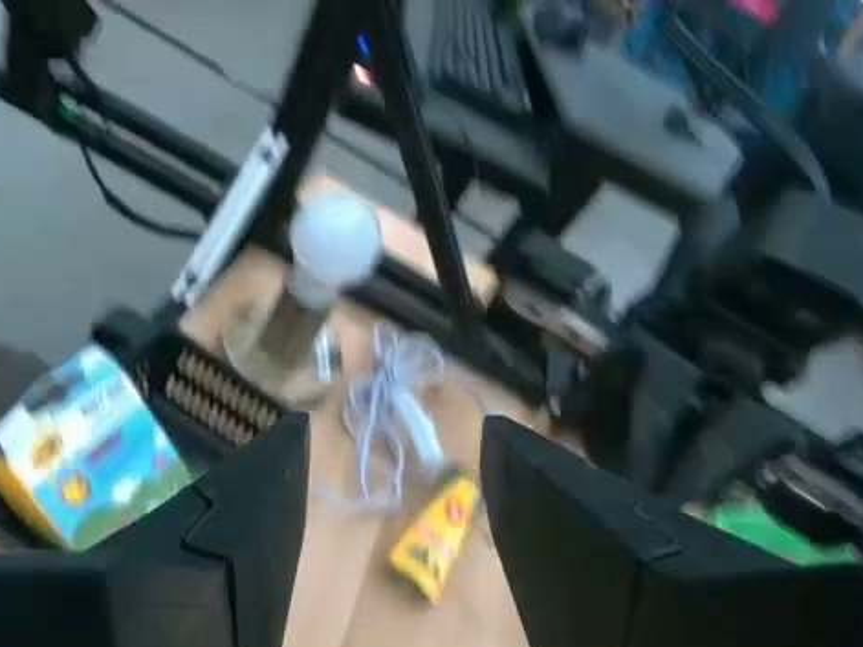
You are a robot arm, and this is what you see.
> If the packet @ (90, 449) were pushed toward the left edge of the photo, would it get horizontally farther from the yellow block @ (433, 528)?
Yes
> For a person standing where the camera is and facing the same way, which hand, left or right, is farther from the packet @ (90, 449)?
Right
